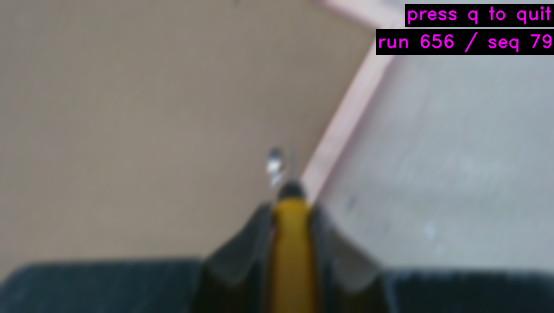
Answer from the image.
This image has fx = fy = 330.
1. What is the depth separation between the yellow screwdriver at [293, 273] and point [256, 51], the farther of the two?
0.126 m.
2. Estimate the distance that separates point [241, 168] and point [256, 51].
0.081 m.
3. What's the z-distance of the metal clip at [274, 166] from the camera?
0.221 m.
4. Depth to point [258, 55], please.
0.226 m.
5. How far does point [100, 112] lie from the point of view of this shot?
0.247 m.
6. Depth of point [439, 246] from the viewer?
0.205 m.
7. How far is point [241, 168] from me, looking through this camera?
0.226 m.
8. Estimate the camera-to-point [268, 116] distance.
0.224 m.
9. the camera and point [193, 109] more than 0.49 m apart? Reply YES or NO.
NO.
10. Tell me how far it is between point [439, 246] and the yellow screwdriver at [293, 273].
0.146 m.
